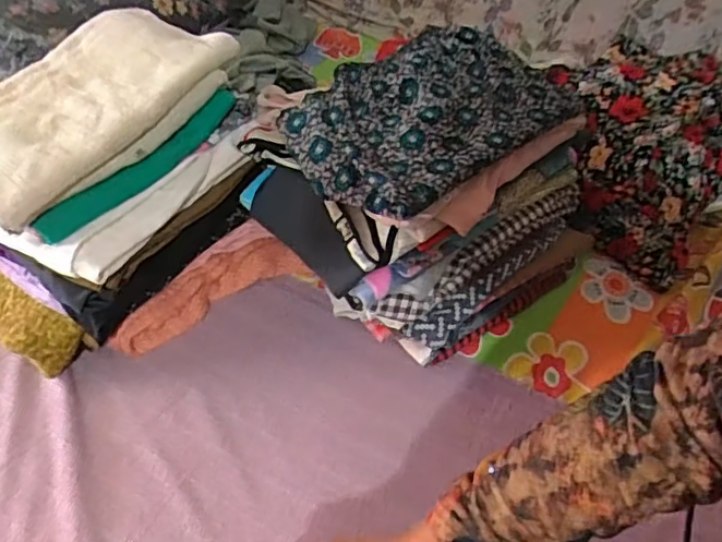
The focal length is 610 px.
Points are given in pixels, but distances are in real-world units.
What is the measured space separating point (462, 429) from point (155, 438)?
0.34 m

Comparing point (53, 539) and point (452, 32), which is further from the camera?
point (452, 32)

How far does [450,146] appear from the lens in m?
0.64

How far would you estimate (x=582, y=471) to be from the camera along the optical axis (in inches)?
15.41

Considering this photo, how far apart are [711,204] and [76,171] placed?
2.966ft

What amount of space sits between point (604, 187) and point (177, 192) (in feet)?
1.98

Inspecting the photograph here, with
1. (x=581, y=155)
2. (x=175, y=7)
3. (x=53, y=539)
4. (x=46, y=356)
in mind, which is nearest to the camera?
(x=53, y=539)

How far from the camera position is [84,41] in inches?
28.39

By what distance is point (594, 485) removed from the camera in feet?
1.28

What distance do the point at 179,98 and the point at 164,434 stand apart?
1.199 feet

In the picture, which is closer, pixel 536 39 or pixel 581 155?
pixel 581 155

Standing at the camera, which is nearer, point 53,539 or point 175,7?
point 53,539

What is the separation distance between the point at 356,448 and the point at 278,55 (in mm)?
894

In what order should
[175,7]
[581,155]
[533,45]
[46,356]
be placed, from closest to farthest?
[46,356], [581,155], [175,7], [533,45]

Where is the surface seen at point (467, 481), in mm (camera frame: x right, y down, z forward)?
(78, 155, 446)

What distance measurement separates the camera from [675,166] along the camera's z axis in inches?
36.21

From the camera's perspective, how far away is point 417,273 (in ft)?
2.10

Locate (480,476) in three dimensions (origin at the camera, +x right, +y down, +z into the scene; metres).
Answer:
(0.086, 0.148, 0.438)

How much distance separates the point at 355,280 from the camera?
628 mm

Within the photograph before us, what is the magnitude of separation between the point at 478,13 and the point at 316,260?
0.95 metres

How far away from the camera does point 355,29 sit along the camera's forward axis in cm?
142.5

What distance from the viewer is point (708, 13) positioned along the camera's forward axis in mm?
1181

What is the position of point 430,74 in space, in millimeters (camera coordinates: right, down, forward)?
(79, -224, 700)
